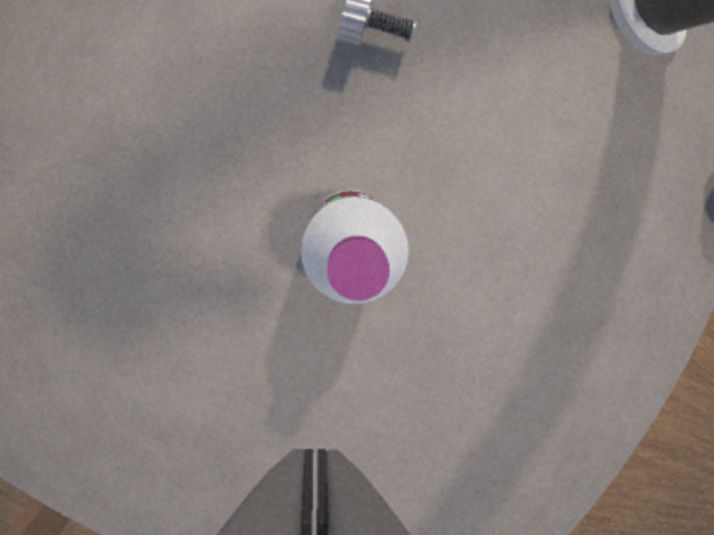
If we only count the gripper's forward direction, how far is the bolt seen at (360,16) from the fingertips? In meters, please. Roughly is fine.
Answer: 0.19 m
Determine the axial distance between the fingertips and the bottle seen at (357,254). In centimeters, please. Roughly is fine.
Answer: 10 cm
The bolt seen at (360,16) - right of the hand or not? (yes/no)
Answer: yes
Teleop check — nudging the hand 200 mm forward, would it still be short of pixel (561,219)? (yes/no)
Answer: yes
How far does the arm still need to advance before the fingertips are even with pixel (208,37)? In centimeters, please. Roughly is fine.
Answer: 24 cm
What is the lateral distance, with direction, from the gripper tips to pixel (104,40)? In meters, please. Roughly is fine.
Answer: left: 0.19 m
